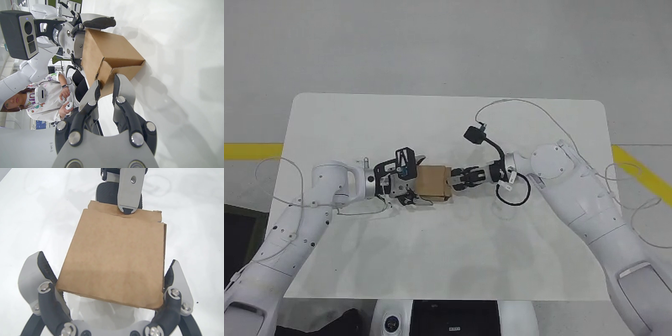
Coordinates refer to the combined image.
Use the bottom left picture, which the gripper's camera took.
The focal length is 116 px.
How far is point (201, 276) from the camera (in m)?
0.17
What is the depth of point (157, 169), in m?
0.27
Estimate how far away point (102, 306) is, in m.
0.15
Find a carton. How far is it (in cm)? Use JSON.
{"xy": [113, 260], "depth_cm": 9.8}
